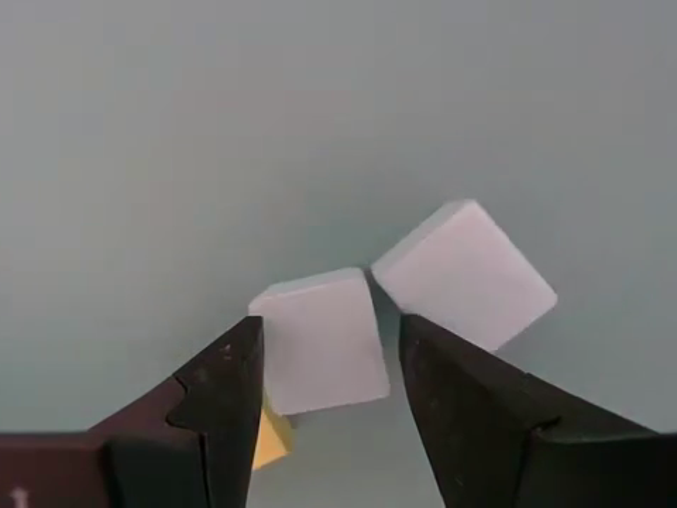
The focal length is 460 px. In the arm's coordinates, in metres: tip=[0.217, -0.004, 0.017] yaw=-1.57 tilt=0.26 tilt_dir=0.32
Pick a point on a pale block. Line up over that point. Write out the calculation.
Pale block: at (318, 359)
Spot straight below the gripper: (329, 337)
Offset right in the picture ≈ -0.003 m
Offset up in the picture ≈ -0.005 m
Picture right, in the arm's axes = (cos(yaw), sin(yaw)) = (cos(-1.57), sin(-1.57)) = (0.001, -1.000)
Picture up, in the arm's axes = (-sin(yaw), cos(yaw)) = (1.000, 0.001)
Move = offset right × picture right + offset up × picture up = -0.003 × (0.001, -1.000) + (-0.005) × (1.000, 0.001) = (-0.005, 0.003) m
Goal = tip + move = (0.217, -0.004) + (-0.005, 0.003) = (0.212, -0.001) m
Length of the move = √((-0.005)² + 0.003²) = 0.006 m
Lined up to begin with (within 0.02 m)? 0.006 < 0.02, so yes
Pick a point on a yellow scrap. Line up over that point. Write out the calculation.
Yellow scrap: at (272, 440)
Spot straight below the gripper: (329, 337)
Offset right in the picture ≈ -0.016 m
Offset up in the picture ≈ -0.033 m
Picture right, in the arm's axes = (cos(yaw), sin(yaw)) = (cos(-1.57), sin(-1.57)) = (0.001, -1.000)
Picture up, in the arm's axes = (-sin(yaw), cos(yaw)) = (1.000, 0.001)
Move = offset right × picture right + offset up × picture up = -0.016 × (0.001, -1.000) + (-0.033) × (1.000, 0.001) = (-0.033, 0.016) m
Goal = tip + move = (0.217, -0.004) + (-0.033, 0.016) = (0.184, 0.012) m
Length of the move = √((-0.033)² + 0.016²) = 0.037 m
Lined up to begin with (within 0.02 m)? 0.037 ≥ 0.02, so no
